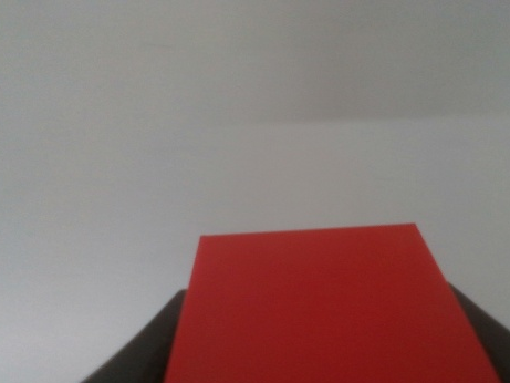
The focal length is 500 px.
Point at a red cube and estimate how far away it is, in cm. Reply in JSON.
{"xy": [326, 316], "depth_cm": 8.7}
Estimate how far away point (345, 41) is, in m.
0.16
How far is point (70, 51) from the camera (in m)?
0.15
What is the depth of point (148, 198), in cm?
17.4
